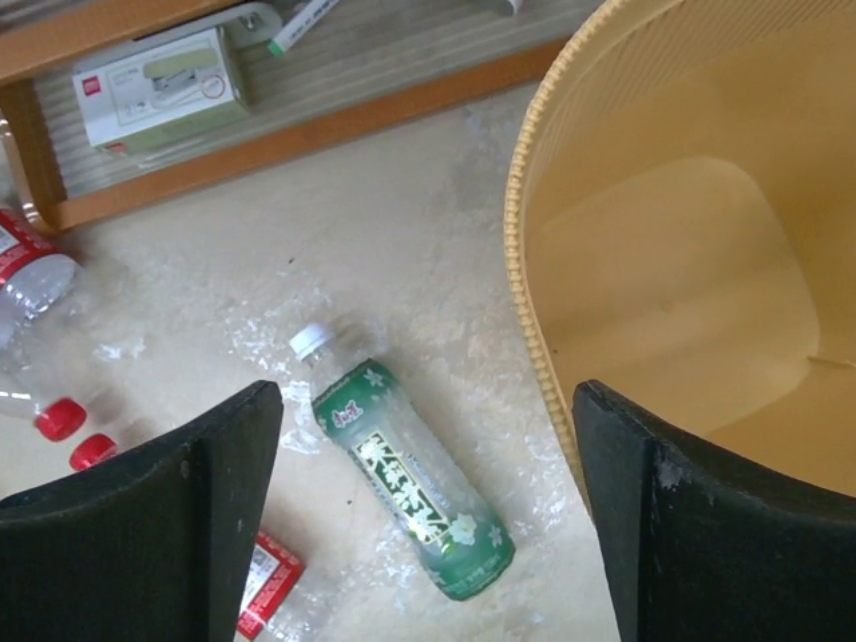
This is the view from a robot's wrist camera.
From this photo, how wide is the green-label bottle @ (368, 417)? 2.1 in
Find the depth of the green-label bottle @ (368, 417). 15.6 in
